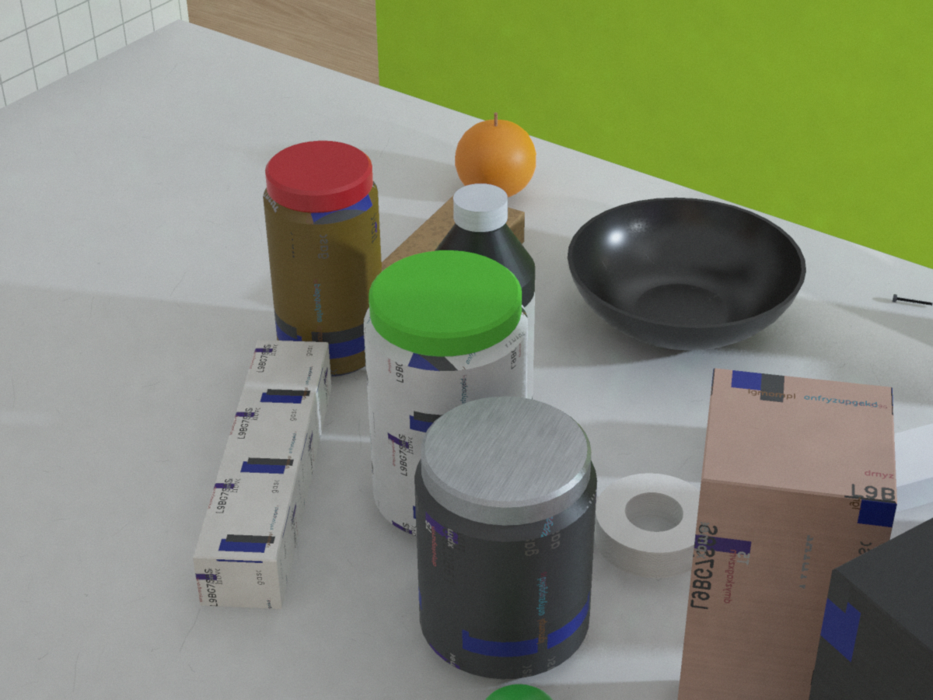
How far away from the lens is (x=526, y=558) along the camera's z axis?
2.404 ft

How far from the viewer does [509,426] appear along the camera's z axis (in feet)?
2.495

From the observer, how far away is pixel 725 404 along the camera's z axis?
0.649 m

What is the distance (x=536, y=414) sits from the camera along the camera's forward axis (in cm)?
76.7

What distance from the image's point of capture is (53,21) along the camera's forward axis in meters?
1.297

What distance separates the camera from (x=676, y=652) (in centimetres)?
80.2

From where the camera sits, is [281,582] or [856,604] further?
[281,582]

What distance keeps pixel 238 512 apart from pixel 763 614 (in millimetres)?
308

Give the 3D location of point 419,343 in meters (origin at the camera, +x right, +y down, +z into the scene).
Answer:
(-0.024, -0.003, 0.788)

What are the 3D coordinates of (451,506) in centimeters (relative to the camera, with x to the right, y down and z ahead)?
(-0.7, 7.3, 72.9)

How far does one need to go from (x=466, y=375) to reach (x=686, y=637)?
0.634 ft

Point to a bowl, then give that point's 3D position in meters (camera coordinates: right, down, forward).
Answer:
(686, 271), at (0.150, -0.053, 1.071)

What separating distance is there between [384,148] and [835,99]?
0.445 meters

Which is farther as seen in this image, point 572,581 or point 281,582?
point 281,582

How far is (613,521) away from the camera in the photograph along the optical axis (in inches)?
33.58

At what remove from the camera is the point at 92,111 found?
1277 millimetres

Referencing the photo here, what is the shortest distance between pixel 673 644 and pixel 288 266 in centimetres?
32.2

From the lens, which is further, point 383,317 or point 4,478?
point 4,478
